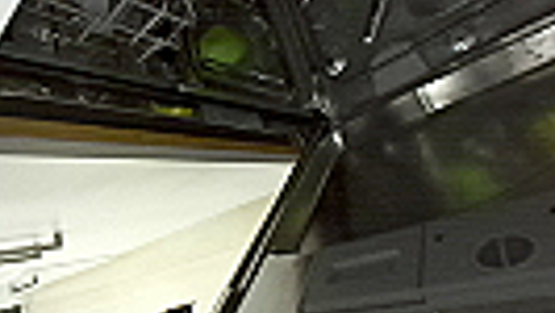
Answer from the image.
Measured from the camera, the farther of the spot at pixel (27, 81) and the spot at pixel (335, 118) is the spot at pixel (335, 118).
Measured from the camera, the spot at pixel (315, 73) is 786 mm away.
The scene depth at the spot at pixel (73, 85) is 380 mm.
From where the picture was taken, the spot at pixel (81, 27) is about 415 mm away.
